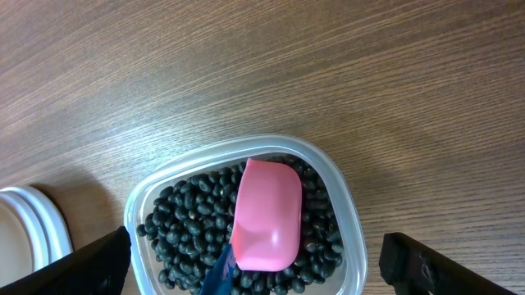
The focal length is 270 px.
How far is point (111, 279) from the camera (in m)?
0.08
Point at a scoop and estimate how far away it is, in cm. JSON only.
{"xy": [264, 215], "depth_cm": 15.8}
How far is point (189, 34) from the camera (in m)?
0.26
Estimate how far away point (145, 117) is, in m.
0.28
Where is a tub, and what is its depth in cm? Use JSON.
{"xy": [344, 206], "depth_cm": 14.5}
